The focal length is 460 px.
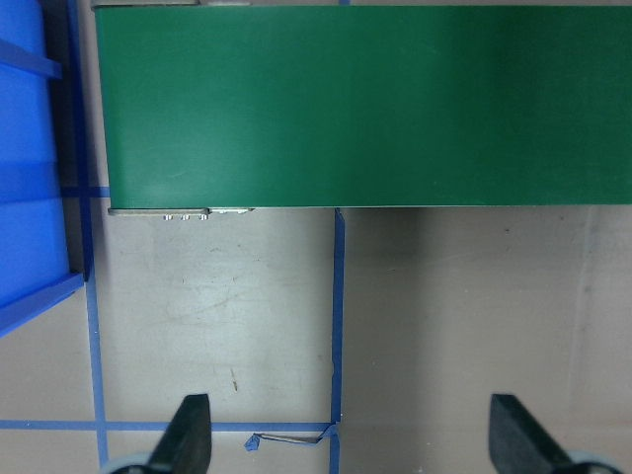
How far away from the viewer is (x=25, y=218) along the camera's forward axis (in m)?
0.367

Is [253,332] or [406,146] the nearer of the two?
[406,146]

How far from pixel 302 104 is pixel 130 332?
27.8 centimetres

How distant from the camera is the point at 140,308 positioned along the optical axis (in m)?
0.447

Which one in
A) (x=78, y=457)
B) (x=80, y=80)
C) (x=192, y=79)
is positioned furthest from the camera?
(x=78, y=457)

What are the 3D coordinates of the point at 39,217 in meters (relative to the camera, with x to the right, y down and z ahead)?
(-0.236, -0.018, 0.386)

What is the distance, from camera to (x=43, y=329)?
448 mm

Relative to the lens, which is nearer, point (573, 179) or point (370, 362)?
point (573, 179)

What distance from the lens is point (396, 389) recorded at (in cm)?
46.5

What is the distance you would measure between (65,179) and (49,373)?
0.196m

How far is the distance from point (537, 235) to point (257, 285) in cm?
27.5

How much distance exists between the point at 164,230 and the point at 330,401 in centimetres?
23.7

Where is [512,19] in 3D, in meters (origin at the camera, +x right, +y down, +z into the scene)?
(0.146, -0.166, 0.345)

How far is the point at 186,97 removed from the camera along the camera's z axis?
0.350 m

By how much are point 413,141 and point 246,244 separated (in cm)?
18.3

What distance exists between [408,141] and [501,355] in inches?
9.68

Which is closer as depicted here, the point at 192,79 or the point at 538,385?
the point at 192,79

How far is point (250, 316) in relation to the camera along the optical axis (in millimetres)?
450

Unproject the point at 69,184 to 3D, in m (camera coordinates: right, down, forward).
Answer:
(-0.231, -0.051, 0.425)

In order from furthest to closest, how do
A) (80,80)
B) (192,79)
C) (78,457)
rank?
(78,457) > (80,80) > (192,79)

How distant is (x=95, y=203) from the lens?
0.428m

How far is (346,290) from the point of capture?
447mm

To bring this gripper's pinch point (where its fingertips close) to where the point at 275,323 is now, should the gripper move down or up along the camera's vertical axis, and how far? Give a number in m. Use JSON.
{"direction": "down", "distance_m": 0.026}

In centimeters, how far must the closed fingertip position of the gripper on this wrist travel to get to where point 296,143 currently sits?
23.8

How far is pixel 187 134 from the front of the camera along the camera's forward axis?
0.354m

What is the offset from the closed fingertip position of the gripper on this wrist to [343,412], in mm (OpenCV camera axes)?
(13, 120, 308)

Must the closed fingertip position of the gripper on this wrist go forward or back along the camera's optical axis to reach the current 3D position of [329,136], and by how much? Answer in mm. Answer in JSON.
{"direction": "forward", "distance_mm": 196}
